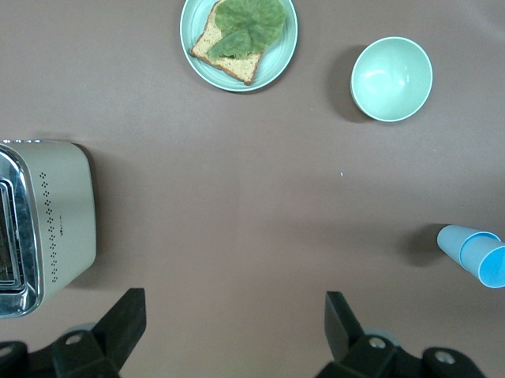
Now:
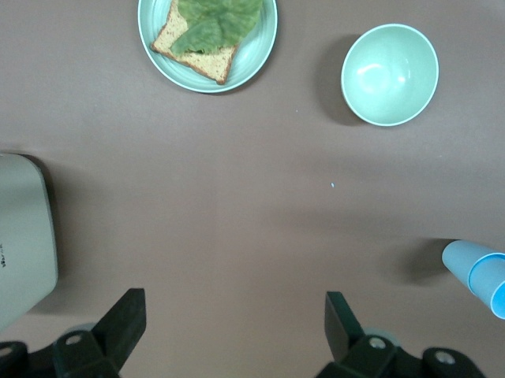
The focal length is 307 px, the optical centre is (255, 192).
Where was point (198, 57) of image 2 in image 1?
[230, 61]
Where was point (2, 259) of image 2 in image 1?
[61, 228]
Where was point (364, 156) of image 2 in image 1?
[369, 149]
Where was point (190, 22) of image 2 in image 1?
[224, 32]
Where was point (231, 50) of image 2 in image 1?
[258, 55]
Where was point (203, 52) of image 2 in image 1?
[234, 57]
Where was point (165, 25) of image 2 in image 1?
[202, 34]
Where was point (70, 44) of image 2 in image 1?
[119, 48]
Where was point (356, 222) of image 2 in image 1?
[362, 207]
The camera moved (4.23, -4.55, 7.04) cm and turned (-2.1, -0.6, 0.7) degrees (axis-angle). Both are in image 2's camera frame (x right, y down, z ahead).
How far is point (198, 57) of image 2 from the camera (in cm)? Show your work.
Match in image 1: (230, 61)
Lens distortion: small
Without the rotation = (230, 61) rotated by (2.1, 0.6, -0.7) degrees = (231, 48)
Parallax in x = 231 - 198 = 33 px
Pixels from centre = 231 - 255 = -24 px
Depth = (focal length * move right - pixels from centre * move ahead) / parallax = (307 * 4.23 - (-24) * 7.04) / 33 = (1298.61 - (-168.96)) / 33 = 1467.57 / 33 = 44.5 cm
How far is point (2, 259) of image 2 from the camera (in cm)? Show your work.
Match in image 1: (61, 228)
Lens distortion: small
Without the rotation = (61, 228) rotated by (2.1, 0.6, -0.7) degrees = (67, 219)
Parallax in x = 67 - 2 = 65 px
Pixels from centre = 67 - 255 = -188 px
Depth = (focal length * move right - pixels from centre * move ahead) / parallax = (307 * 4.23 - (-188) * 7.04) / 65 = (1298.61 - (-1323.52)) / 65 = 2622.13 / 65 = 40.3 cm
